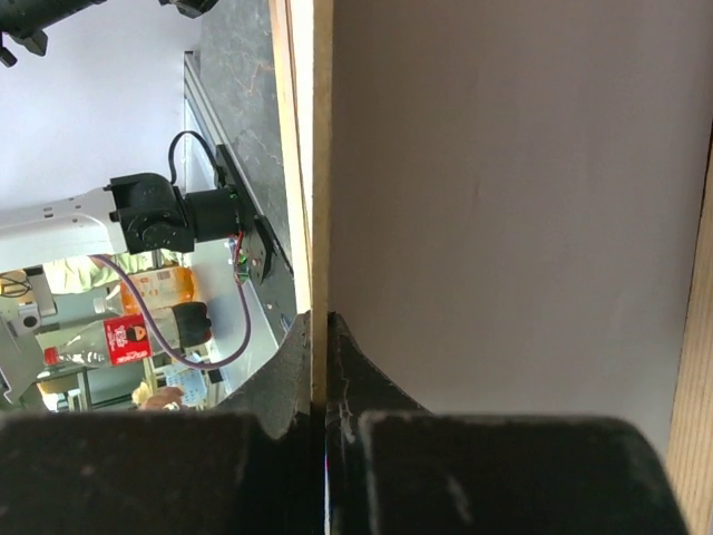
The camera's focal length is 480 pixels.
**What's the distance from my viewpoint to pixel column 275, row 157? In centimetres, please. Roughly is fine. Just the number.**
48

**Of the two, pixel column 279, row 90 and pixel column 450, row 236, which is closest to the camera?**
pixel column 450, row 236

**From the camera, how far is pixel column 2, row 224? In centimetres, please. Roughly is fine. Just the number.**
47

